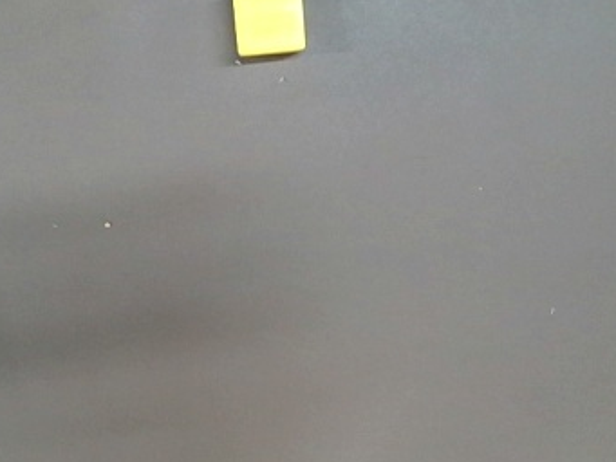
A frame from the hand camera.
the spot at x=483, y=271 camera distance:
23.9 inches
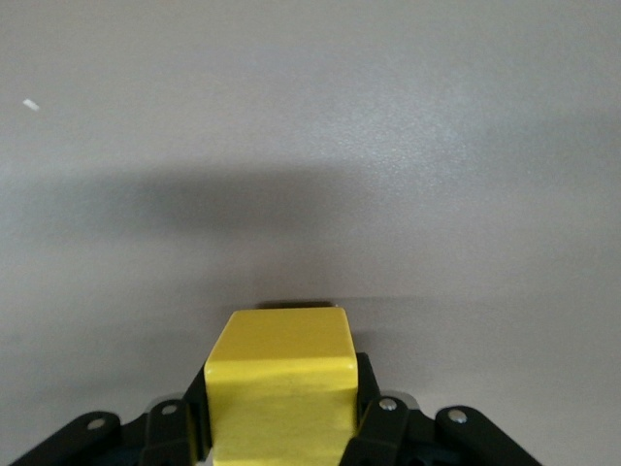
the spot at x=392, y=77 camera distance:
6.3 inches
